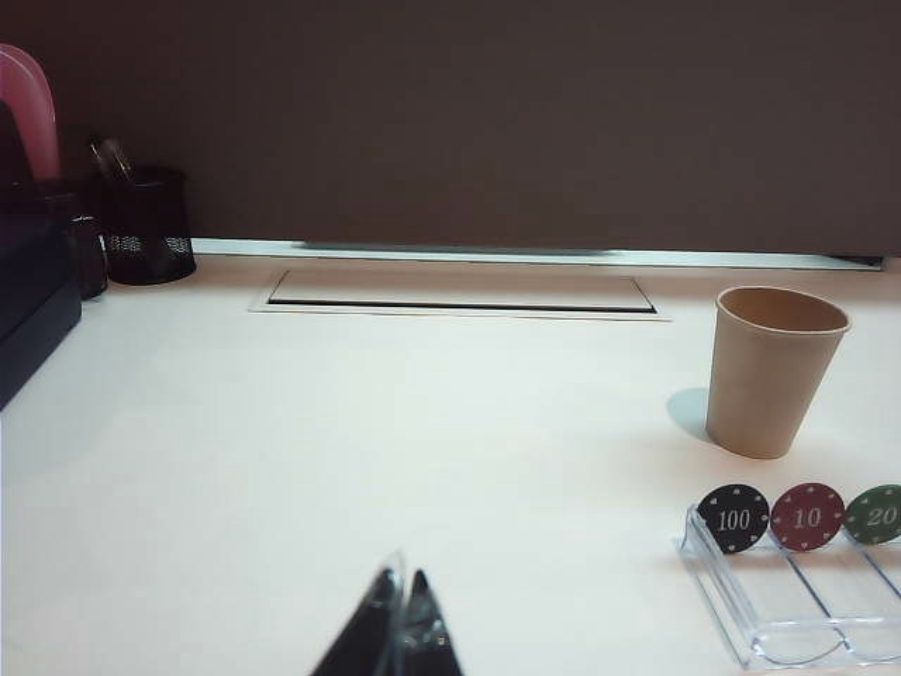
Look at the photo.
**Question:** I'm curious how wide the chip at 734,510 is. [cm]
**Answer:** 3.1

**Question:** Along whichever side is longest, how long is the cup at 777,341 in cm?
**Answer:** 10.9

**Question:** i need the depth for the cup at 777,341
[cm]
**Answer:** 36.2

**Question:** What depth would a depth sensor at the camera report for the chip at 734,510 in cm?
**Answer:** 31.9

